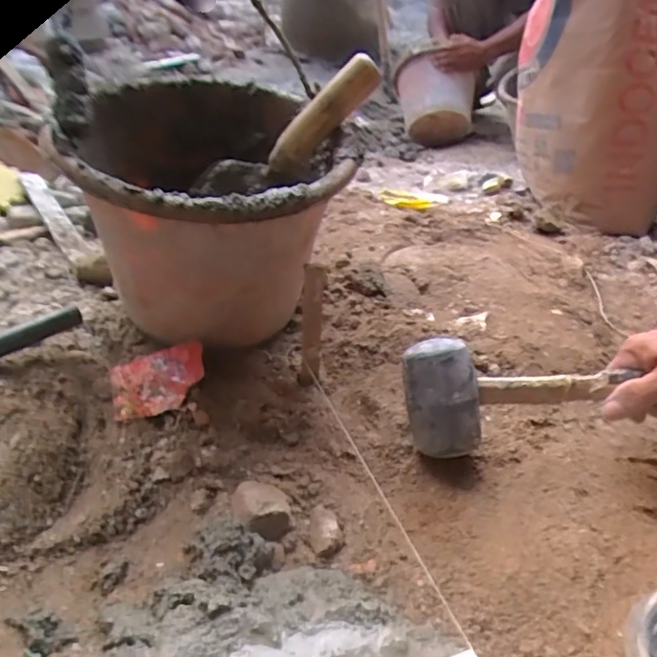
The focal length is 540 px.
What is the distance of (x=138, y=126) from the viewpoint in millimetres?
572

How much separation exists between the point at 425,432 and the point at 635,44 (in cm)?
69.5

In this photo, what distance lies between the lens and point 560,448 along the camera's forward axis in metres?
0.483

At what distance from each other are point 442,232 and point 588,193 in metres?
0.290

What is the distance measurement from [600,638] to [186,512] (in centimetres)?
29.6

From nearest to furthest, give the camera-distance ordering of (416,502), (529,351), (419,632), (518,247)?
(419,632) < (416,502) < (529,351) < (518,247)

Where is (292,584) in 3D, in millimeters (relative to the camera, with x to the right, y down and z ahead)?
(-23, 164, 347)

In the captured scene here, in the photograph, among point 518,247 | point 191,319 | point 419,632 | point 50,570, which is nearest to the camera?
point 419,632

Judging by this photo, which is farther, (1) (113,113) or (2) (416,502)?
(1) (113,113)

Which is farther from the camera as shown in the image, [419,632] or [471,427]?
[471,427]

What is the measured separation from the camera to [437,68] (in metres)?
1.571

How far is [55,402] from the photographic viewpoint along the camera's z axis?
1.492 ft

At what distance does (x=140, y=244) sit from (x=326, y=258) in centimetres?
29.2

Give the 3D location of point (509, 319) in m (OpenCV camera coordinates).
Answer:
(0.196, -0.009, 0.589)

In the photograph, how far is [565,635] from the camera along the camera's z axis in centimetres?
35.9

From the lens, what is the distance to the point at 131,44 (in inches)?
90.84

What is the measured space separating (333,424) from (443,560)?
146mm

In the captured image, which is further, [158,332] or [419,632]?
[158,332]

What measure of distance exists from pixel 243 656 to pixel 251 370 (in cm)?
27.4

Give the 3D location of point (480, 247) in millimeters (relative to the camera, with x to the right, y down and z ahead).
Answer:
(205, -110, 734)

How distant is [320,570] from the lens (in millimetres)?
370

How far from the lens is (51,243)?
78.0 centimetres

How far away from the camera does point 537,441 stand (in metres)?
0.488
